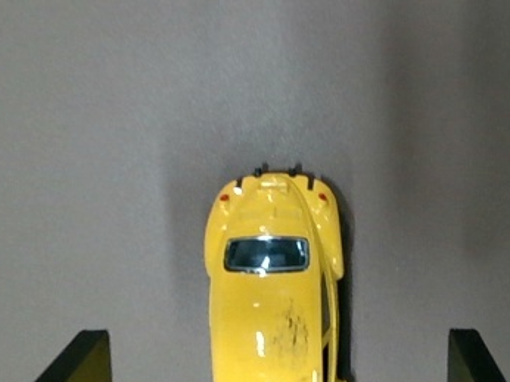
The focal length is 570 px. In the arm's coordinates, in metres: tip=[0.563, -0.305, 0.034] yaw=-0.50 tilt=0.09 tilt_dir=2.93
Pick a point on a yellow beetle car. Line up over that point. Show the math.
Yellow beetle car: at (274, 266)
Where the gripper would land: (284, 328)
Error right in the picture ≈ -0.003 m
Error up in the picture ≈ 0.019 m
Picture right, in the arm's axes = (cos(yaw), sin(yaw)) = (cos(-0.50), sin(-0.50)) = (0.878, -0.479)
Picture up, in the arm's axes = (-sin(yaw), cos(yaw)) = (0.479, 0.878)
Move = error right × picture right + error up × picture up = -0.003 × (0.878, -0.479) + 0.019 × (0.479, 0.878) = (0.006, 0.018) m
Goal = tip + move = (0.563, -0.305) + (0.006, 0.018) = (0.569, -0.287) m
Distance to move = √(0.006² + 0.018²) = 0.019 m
Lined up before the move (within 0.02 m)? 0.019 < 0.02, so yes
